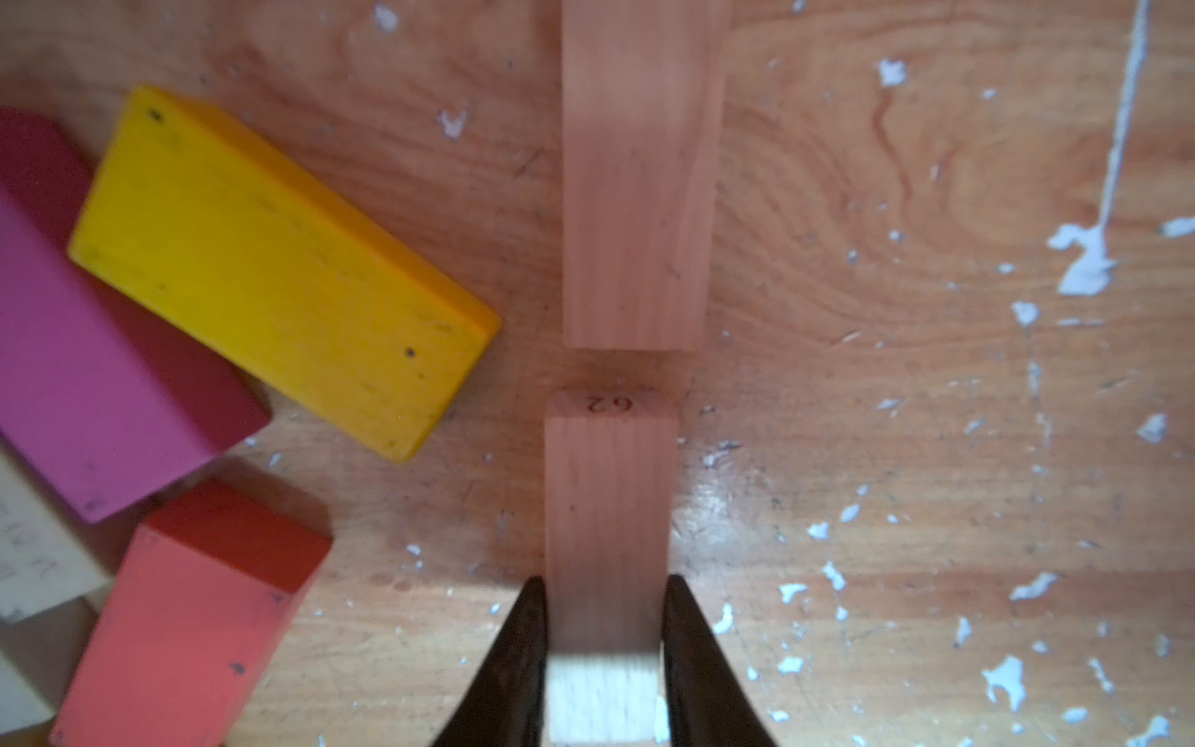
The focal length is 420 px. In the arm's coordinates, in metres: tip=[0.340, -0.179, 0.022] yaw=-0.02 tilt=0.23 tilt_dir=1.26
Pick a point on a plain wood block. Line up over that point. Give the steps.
Plain wood block: pixel (607, 505)
Going straight down, the gripper lands at: (605, 597)
Offset right in the picture ≈ 0.000 m
Offset up in the picture ≈ 0.027 m
Picture right, in the arm's axes = (cos(yaw), sin(yaw)) = (cos(-0.02), sin(-0.02)) = (1.000, -0.020)
Picture up, in the arm's axes = (-sin(yaw), cos(yaw)) = (0.020, 1.000)
Move = offset right × picture right + offset up × picture up = 0.000 × (1.000, -0.020) + 0.027 × (0.020, 1.000) = (0.001, 0.027) m
Goal = tip + move = (0.340, -0.179) + (0.001, 0.027) = (0.341, -0.152) m
Length of the move = √(0.001² + 0.027²) = 0.027 m
Lined up to begin with (within 0.02 m)? 0.027 ≥ 0.02, so no
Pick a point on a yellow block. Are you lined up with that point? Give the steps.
Yellow block: pixel (277, 271)
Going straight down, the gripper lands at: (605, 597)
Offset right in the picture ≈ -0.053 m
Offset up in the picture ≈ 0.069 m
Picture right, in the arm's axes = (cos(yaw), sin(yaw)) = (cos(-0.02), sin(-0.02)) = (1.000, -0.020)
Picture up, in the arm's axes = (-sin(yaw), cos(yaw)) = (0.020, 1.000)
Move = offset right × picture right + offset up × picture up = -0.053 × (1.000, -0.020) + 0.069 × (0.020, 1.000) = (-0.052, 0.070) m
Goal = tip + move = (0.340, -0.179) + (-0.052, 0.070) = (0.288, -0.109) m
Length of the move = √((-0.052)² + 0.070²) = 0.087 m
Lined up (within 0.02 m)? 0.087 ≥ 0.02, so no
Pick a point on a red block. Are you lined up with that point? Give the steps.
Red block: pixel (187, 621)
Going straight down, the gripper lands at: (605, 597)
Offset right in the picture ≈ -0.082 m
Offset up in the picture ≈ 0.006 m (measured in the arm's xy plane; from this camera angle, the point appears below the landing spot)
Picture right, in the arm's axes = (cos(yaw), sin(yaw)) = (cos(-0.02), sin(-0.02)) = (1.000, -0.020)
Picture up, in the arm's axes = (-sin(yaw), cos(yaw)) = (0.020, 1.000)
Move = offset right × picture right + offset up × picture up = -0.082 × (1.000, -0.020) + 0.006 × (0.020, 1.000) = (-0.082, 0.008) m
Goal = tip + move = (0.340, -0.179) + (-0.082, 0.008) = (0.258, -0.171) m
Length of the move = √((-0.082)² + 0.008²) = 0.082 m
Lined up (within 0.02 m)? 0.082 ≥ 0.02, so no
